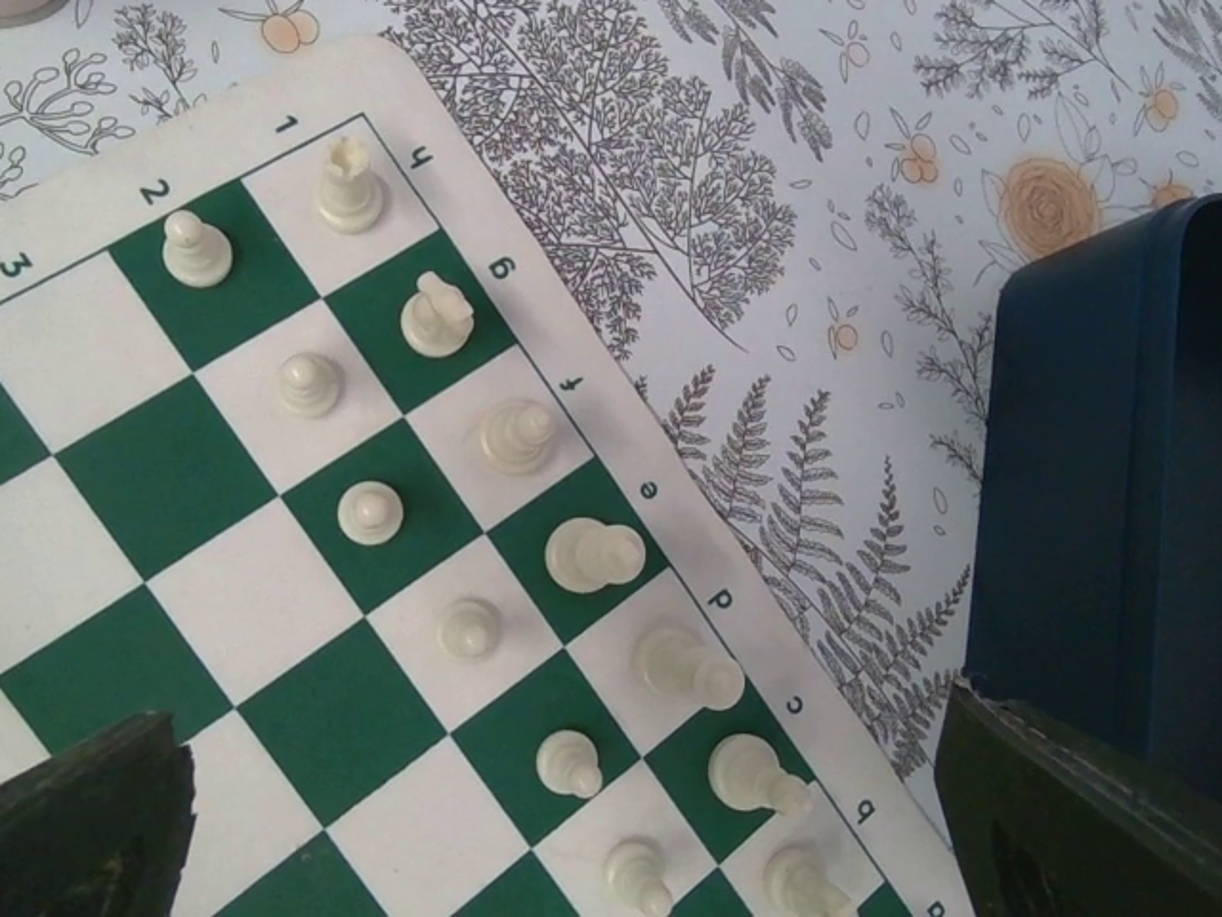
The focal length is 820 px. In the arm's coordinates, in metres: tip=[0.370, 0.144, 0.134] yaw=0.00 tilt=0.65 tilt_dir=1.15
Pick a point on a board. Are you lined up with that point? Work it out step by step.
Board: at (134, 461)
Where the gripper would land if lowered vertically: (451, 664)
Error right in the picture ≈ -0.077 m
Error up in the picture ≈ 0.050 m
Picture right, in the arm's axes = (cos(yaw), sin(yaw)) = (cos(0.00), sin(0.00)) = (1.000, 0.000)
Picture up, in the arm's axes = (-sin(yaw), cos(yaw)) = (0.000, 1.000)
Move = error right × picture right + error up × picture up = -0.077 × (1.000, 0.000) + 0.050 × (0.000, 1.000) = (-0.077, 0.050) m
Target = tip + move = (0.370, 0.144) + (-0.077, 0.050) = (0.293, 0.194) m
Length of the move = √((-0.077)² + 0.050²) = 0.092 m
Lined up (within 0.02 m)? 0.092 ≥ 0.02, so no
